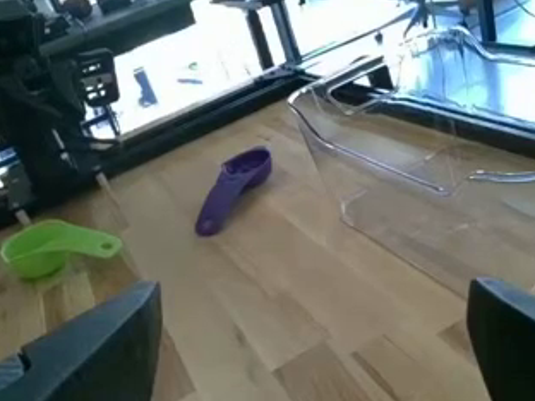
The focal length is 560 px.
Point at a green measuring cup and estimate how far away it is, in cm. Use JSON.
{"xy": [38, 249], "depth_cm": 52.7}
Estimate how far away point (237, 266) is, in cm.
45.5
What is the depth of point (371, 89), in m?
0.68
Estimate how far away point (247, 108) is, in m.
0.80
